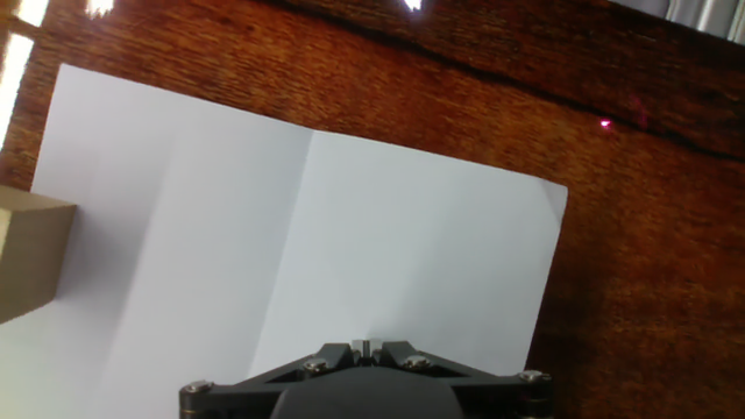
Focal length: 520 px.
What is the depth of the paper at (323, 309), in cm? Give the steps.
Real size ≈ 27.4 cm
Edge pixels: (68, 249), (525, 357)
Size in the image = √((525 − 68)² + (357 − 249)²) = 470 px
Distance = focal length × real size / size in the image = 520 × 27.4 / 470 = 30.3 cm
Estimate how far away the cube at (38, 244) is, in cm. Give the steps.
Real size ≈ 6.2 cm
Edge pixels: (38, 194), (38, 307)
Size in the image = 307 − 194 = 113 px
Distance = focal length × real size / size in the image = 520 × 6.2 / 113 = 28.5 cm
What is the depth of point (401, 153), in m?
0.307
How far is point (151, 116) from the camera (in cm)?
30.4
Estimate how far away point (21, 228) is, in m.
0.258
